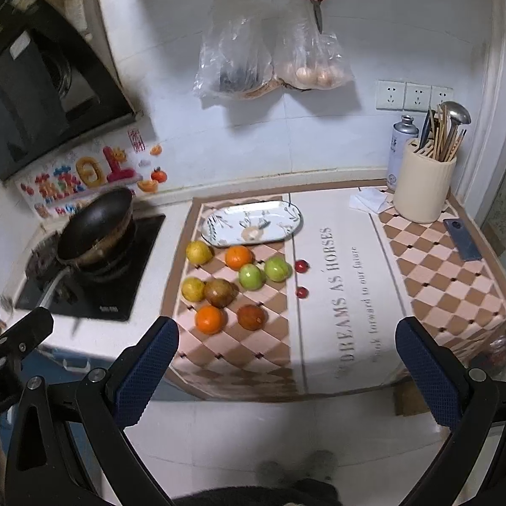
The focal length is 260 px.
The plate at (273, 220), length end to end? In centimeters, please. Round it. 29
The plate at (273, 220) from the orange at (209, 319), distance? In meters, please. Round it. 0.34
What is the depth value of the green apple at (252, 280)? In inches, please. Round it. 22
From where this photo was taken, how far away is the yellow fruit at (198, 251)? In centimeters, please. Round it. 64
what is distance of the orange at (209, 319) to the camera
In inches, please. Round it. 20
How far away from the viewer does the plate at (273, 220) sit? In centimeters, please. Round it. 74
